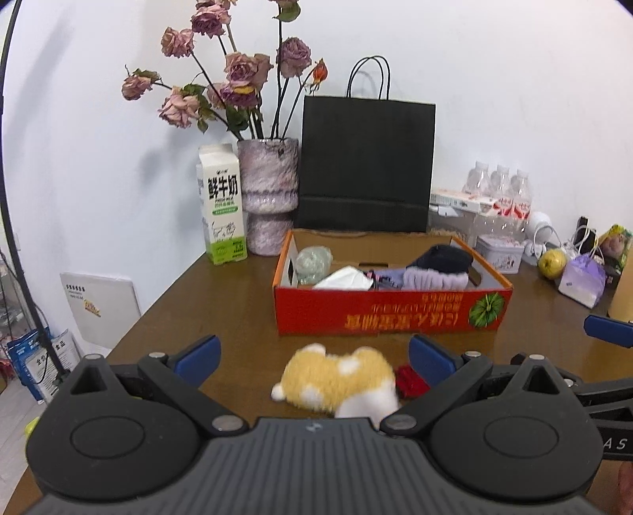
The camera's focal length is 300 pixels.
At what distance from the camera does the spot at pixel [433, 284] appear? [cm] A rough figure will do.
Roughly 39cm from the viewpoint.

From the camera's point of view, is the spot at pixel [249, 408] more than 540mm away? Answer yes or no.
no

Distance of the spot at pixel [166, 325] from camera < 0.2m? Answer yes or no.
no

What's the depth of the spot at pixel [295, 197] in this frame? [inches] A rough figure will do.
23in.

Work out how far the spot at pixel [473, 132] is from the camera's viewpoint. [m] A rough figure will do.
Looks like 0.57m.

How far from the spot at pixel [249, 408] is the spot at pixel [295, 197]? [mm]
Approximately 426mm.

